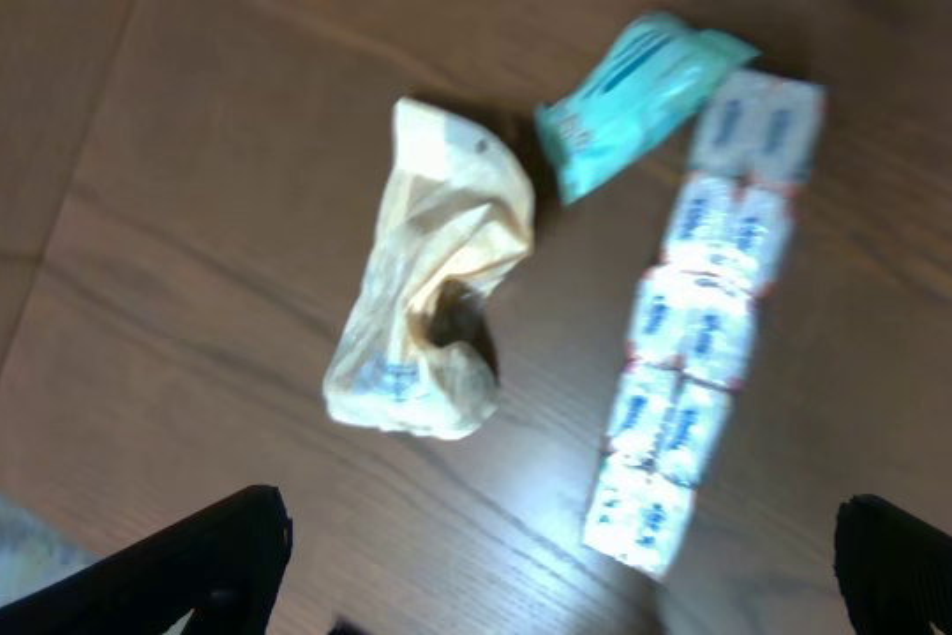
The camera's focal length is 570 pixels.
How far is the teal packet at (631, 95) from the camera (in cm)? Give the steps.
Physical span: about 5.7 cm
Endpoints: (601, 62), (667, 134)
Span in the image = sqrt((667 - 601)^2 + (134 - 62)^2) = 98 px
Distance from the camera = focal length * physical span / span in the image = 570 * 5.7 / 98 = 33.2 cm
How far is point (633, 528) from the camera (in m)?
0.31
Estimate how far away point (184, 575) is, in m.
0.07
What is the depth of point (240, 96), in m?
0.42
